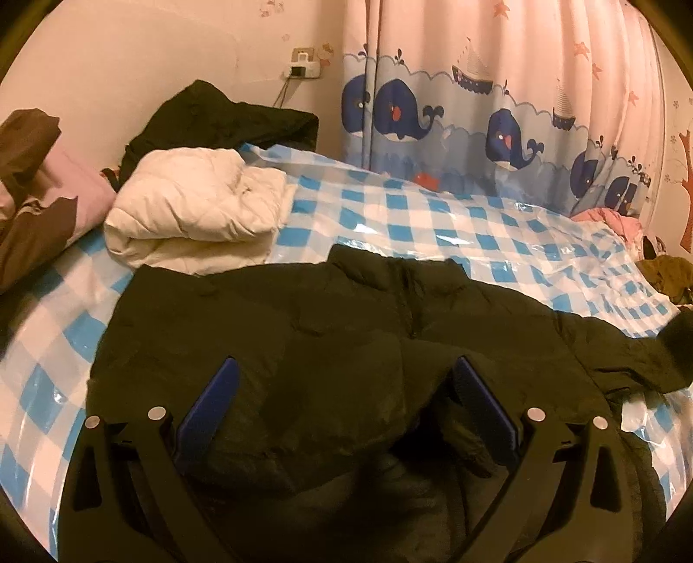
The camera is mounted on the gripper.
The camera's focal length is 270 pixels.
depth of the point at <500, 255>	54.1cm.
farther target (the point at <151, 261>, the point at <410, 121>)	The point at <410, 121>.
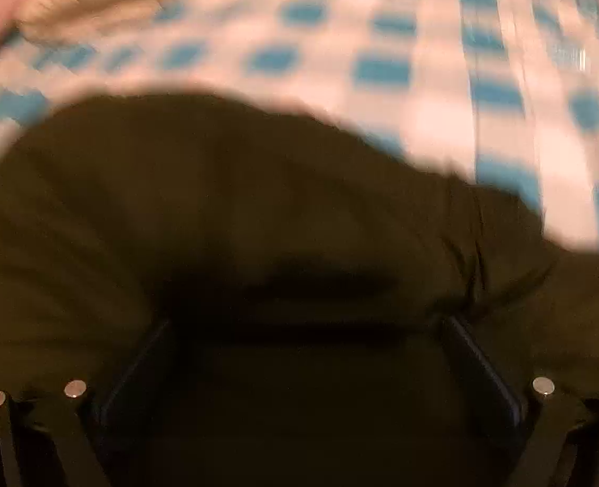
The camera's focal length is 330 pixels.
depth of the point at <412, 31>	30.9cm.
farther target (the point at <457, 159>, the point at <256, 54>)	The point at <256, 54>.
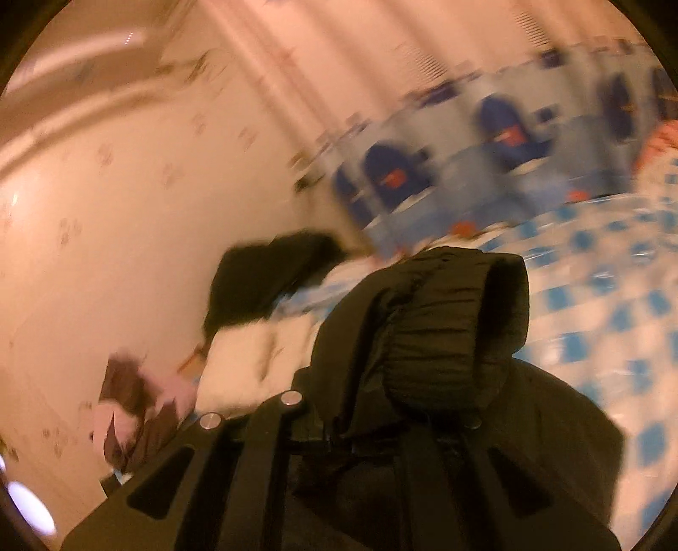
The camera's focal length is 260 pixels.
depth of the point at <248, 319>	81.2cm.
